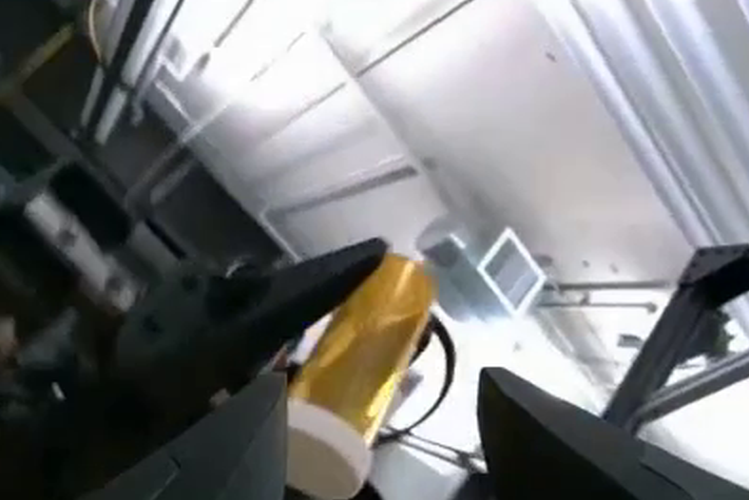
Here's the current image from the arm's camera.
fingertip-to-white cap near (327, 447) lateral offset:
Left 1 centimetre.
